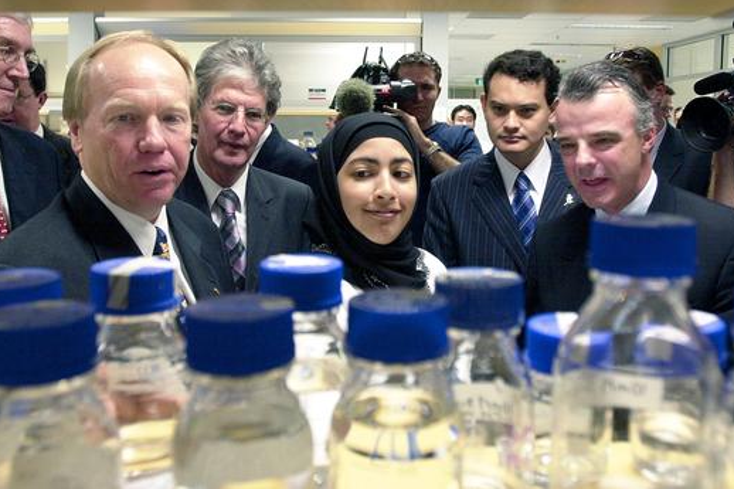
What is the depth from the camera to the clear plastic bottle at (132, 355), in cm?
60.7
